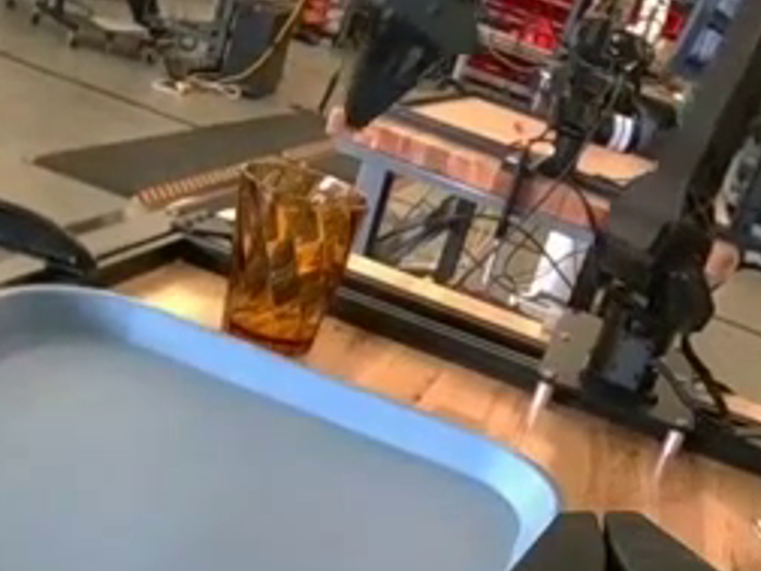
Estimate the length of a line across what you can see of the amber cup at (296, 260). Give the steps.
Actual span ≈ 7.9 cm
Edge pixels: (234, 241), (344, 275)
Span in the image = √((344 - 234)² + (275 - 241)²) = 115 px
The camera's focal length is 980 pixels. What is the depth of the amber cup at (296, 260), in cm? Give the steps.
Distance from the camera = focal length × actual span / span in the image = 980 × 7.9 / 115 = 67.3 cm
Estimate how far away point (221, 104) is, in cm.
539.3
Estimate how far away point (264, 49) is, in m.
5.475
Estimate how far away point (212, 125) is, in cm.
500.4
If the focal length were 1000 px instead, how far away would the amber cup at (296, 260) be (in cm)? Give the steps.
Distance from the camera = focal length × actual span / span in the image = 1000 × 7.9 / 115 = 68.7 cm
